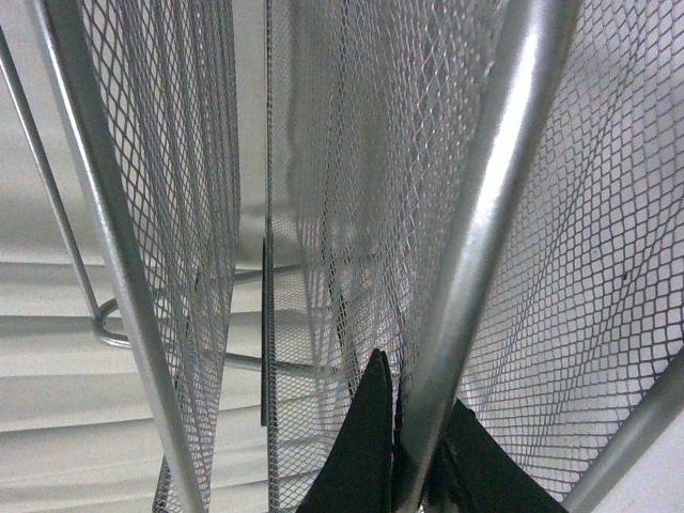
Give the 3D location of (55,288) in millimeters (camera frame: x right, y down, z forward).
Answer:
(-292, 27, 429)

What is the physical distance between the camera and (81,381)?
1.669 feet

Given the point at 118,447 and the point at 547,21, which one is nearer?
the point at 547,21

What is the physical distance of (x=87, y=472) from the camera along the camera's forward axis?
1.989 ft

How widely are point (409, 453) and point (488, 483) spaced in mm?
15

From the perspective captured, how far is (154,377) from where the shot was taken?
0.09 meters

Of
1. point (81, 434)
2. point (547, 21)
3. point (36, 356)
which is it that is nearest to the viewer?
point (547, 21)

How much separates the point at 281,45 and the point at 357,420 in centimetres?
31.6

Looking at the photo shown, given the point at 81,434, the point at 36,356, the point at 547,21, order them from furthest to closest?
the point at 81,434, the point at 36,356, the point at 547,21

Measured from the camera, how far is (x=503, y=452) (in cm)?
6.8

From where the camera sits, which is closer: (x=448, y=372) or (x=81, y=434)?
(x=448, y=372)

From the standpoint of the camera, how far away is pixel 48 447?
564 millimetres

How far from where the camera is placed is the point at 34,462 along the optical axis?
57.6 centimetres

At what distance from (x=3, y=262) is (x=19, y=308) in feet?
0.17

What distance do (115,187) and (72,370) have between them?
51.6 cm

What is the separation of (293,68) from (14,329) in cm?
40.5

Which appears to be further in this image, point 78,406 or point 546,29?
point 78,406

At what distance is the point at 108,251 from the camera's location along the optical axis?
76 mm

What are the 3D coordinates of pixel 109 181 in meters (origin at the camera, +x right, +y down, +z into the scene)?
(-0.040, -0.014, 0.072)

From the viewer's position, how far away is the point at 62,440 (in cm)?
56.0

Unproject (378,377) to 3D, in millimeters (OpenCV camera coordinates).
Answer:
(7, 23, 83)

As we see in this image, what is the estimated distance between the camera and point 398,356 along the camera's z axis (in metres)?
0.08
